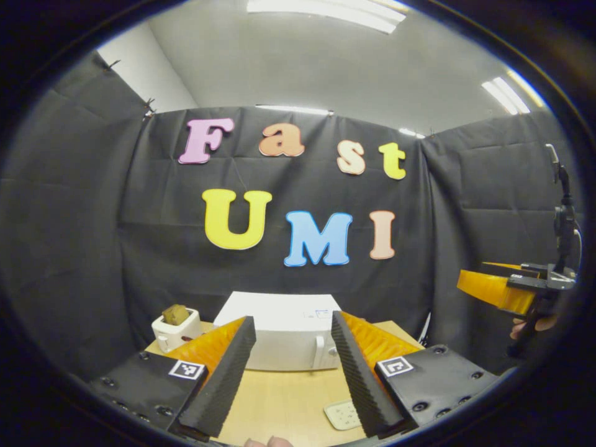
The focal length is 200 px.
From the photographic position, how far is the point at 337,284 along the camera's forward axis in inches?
41.77

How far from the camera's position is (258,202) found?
1.001m

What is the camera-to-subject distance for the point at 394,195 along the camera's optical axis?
1.187 meters

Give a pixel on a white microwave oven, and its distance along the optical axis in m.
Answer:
(288, 338), 0.513 m

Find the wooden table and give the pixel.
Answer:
(288, 397)

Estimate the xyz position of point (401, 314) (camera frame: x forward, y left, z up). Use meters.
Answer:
(1.064, -0.703, -0.686)

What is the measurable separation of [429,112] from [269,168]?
2.611 metres

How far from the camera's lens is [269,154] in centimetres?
104.1

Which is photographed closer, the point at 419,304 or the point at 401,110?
the point at 419,304

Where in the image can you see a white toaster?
[174,329]

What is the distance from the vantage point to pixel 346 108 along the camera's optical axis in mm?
2540

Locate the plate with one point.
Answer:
[343,415]

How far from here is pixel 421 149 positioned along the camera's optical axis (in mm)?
1282

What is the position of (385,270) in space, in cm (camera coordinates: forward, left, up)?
(111.0, -54.8, -33.1)

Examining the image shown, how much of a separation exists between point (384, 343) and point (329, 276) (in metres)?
1.010

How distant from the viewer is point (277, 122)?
42.34 inches

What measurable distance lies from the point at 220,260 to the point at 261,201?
1.344 feet

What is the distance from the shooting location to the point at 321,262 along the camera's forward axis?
106.0cm

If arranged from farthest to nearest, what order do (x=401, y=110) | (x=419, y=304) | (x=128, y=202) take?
(x=401, y=110), (x=419, y=304), (x=128, y=202)

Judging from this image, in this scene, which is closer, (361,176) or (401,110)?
(361,176)

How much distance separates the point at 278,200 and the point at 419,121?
2785 mm
